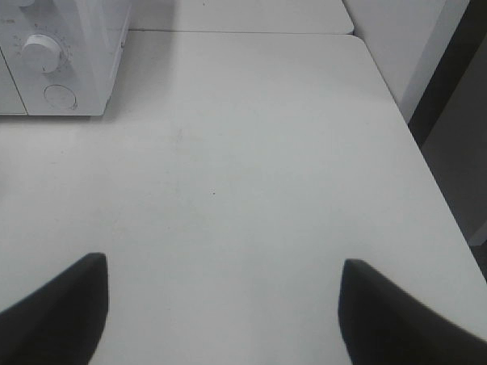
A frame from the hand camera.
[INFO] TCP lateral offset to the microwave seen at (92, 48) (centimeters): 14.2 to the left
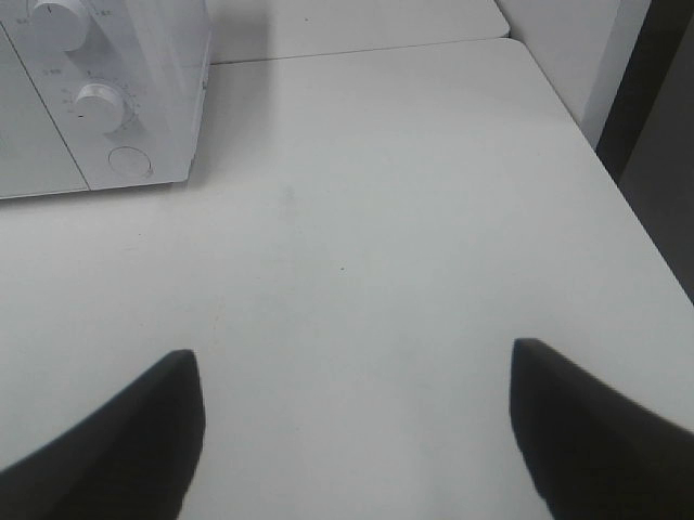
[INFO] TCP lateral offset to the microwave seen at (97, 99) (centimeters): 18.8 to the left
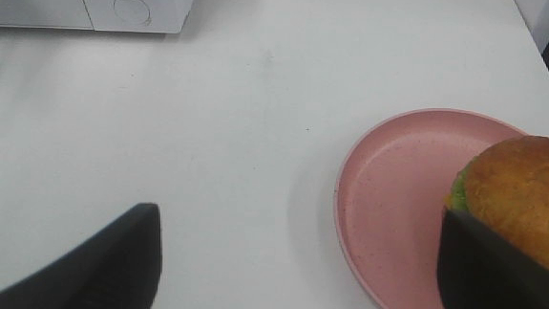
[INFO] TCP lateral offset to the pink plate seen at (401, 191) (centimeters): 8.7 to the right
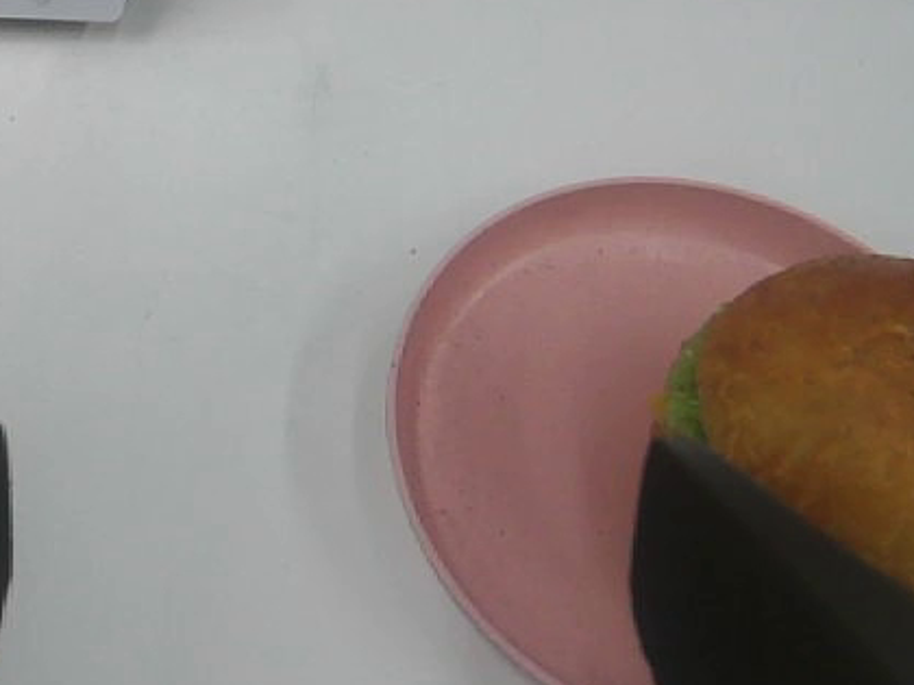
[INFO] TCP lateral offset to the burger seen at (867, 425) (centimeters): 13.7 to the right
